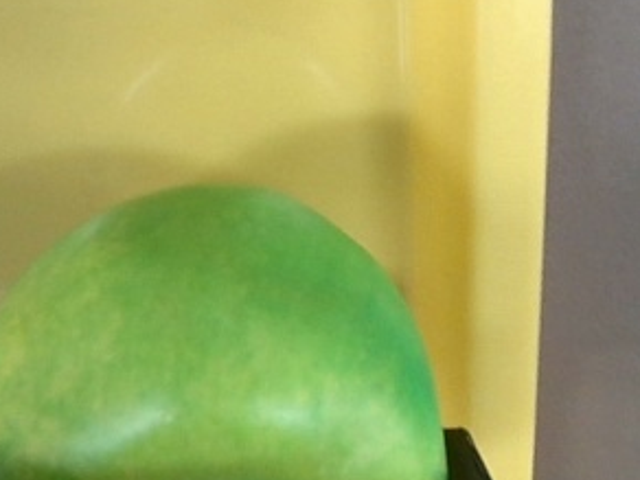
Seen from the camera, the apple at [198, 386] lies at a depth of 0.112 m.
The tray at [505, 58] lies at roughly 0.152 m from the camera.
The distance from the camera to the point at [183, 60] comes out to 0.178 m.
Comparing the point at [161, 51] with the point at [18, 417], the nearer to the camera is the point at [18, 417].
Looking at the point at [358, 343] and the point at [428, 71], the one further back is the point at [428, 71].
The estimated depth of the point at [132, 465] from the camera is 0.113 m.
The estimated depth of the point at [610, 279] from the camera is 0.209 m.
